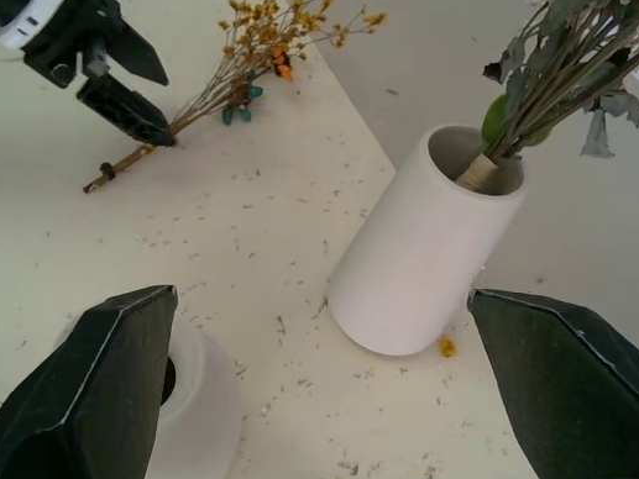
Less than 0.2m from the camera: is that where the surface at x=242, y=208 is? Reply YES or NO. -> NO.
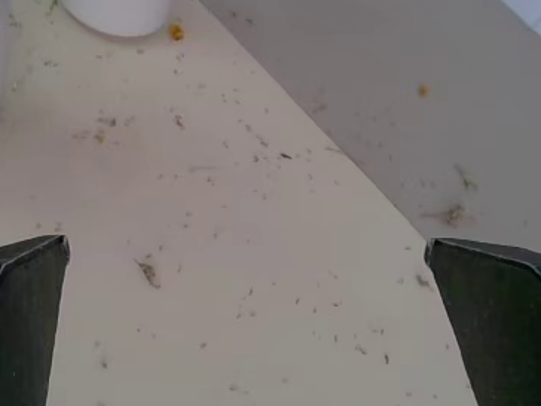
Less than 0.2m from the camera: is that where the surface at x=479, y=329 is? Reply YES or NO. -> YES.
